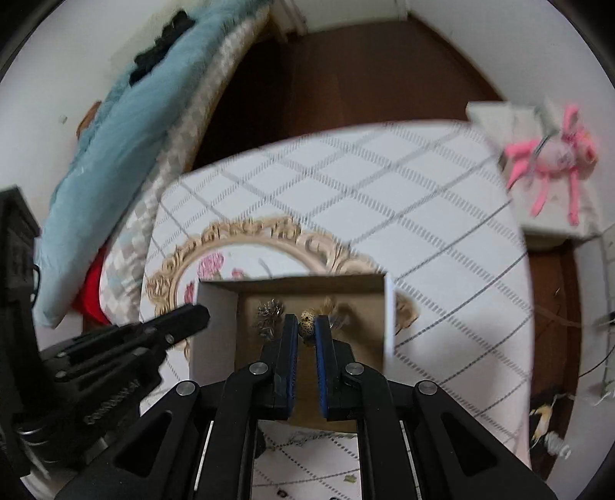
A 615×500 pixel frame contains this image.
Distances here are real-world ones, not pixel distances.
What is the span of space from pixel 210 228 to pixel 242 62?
193.2cm

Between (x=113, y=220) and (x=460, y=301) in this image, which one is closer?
(x=460, y=301)

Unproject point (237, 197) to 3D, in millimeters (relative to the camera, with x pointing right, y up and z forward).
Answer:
(-98, 92, 325)

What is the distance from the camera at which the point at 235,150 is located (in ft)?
3.372

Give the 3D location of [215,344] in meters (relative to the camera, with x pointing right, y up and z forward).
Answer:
(-0.097, -0.089, 0.231)

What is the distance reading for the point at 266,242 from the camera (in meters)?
0.287

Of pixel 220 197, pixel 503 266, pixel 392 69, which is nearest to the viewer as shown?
pixel 503 266

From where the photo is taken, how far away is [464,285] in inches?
7.70

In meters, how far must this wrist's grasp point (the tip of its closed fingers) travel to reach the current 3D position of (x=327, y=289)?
0.097

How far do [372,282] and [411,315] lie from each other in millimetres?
64

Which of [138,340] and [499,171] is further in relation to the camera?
[499,171]

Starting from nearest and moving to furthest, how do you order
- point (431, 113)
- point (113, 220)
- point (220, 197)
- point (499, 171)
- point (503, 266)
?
point (503, 266) → point (499, 171) → point (220, 197) → point (113, 220) → point (431, 113)

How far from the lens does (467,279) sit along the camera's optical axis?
0.196 meters

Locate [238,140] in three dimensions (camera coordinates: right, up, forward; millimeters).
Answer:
(-335, 606, 1043)

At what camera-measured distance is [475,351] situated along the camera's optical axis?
175 mm

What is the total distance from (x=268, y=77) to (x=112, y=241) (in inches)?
54.06

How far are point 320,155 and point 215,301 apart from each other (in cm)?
22.5

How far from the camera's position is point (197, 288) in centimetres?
21.6

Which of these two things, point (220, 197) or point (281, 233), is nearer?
point (281, 233)

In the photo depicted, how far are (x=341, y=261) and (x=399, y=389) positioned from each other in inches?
7.23

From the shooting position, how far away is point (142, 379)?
0.255 ft

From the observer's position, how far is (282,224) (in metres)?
0.285

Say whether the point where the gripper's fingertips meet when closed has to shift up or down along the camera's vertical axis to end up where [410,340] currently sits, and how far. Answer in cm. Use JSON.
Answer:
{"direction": "down", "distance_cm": 3.9}

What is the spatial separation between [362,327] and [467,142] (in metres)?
0.268

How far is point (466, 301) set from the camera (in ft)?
0.627

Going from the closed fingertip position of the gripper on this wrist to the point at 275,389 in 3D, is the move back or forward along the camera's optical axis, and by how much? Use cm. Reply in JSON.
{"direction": "back", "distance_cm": 5.7}

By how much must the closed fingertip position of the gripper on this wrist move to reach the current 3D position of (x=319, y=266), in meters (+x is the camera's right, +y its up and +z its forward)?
(0.014, 0.031, 0.126)
